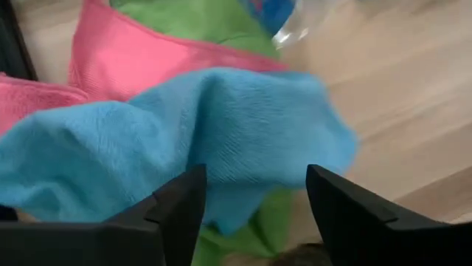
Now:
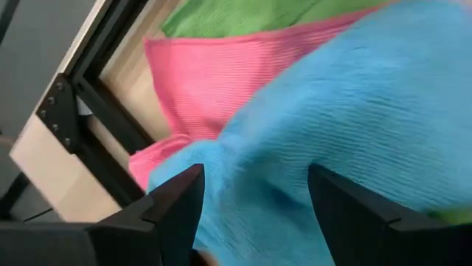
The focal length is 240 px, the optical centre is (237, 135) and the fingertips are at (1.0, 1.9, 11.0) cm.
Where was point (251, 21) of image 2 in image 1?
[188, 32]
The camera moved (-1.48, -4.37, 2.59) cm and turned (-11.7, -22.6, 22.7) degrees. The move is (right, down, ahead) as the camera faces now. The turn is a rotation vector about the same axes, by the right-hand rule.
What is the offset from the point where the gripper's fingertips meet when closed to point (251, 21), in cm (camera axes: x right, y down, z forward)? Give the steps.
Same point in image 1: (188, 32)
Lens distortion: small
With the camera's turn undone = (188, 32) rotated by (11.7, 22.6, -22.7) degrees = (232, -15)
Parallax in y = -15 − 21 = -36 px
Pixels from centre = -15 − 135 = -150 px
Depth = (focal length × move down − pixels from centre × move ahead) ÷ parallax = (240 × (-4.37) − (-150) × 2.59) ÷ (-36) = (-1048.8 − (-388.5)) ÷ (-36) = -660.3 ÷ (-36) = 18.3 cm
Right of the camera = (x − centre x) × depth ÷ focal length = (251 − 237) × 18.3 ÷ 240 = 1.1 cm
Down from the camera = (y − centre y) × depth ÷ focal length = (21 − 135) × 18.3 ÷ 240 = -8.7 cm
From the fingertips = (right, down, depth) − fingertips = (1.1, -8.7, 18.3) − (1.0, 1.9, 11.0) = (0.1, -10.6, 7.3) cm
Between the fingers? no
